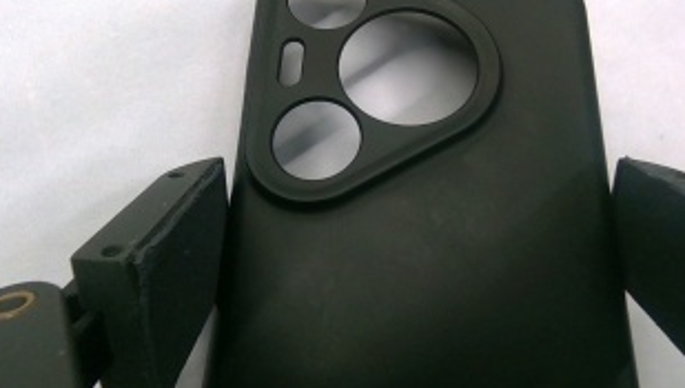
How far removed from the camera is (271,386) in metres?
0.079

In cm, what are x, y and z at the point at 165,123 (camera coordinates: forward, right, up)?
(11.3, -4.1, 1.6)

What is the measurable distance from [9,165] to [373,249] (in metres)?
0.083

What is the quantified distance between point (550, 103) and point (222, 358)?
0.076 meters

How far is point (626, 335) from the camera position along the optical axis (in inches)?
3.12

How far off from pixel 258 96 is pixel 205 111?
28 mm

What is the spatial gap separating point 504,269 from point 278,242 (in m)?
0.040

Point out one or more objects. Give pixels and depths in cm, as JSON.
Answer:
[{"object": "case", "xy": [519, 247], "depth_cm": 8.3}]

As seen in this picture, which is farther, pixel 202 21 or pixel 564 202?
pixel 202 21

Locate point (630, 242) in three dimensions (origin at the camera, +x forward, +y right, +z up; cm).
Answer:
(8.0, 5.0, -0.8)

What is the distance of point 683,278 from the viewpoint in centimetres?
6.9

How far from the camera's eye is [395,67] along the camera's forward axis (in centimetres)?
10.9

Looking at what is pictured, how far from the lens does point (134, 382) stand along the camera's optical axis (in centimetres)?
6.5

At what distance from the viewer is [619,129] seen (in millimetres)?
117

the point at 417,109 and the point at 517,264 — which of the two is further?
the point at 417,109

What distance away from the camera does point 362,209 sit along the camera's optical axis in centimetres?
8.6

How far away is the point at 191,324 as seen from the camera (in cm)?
7.5
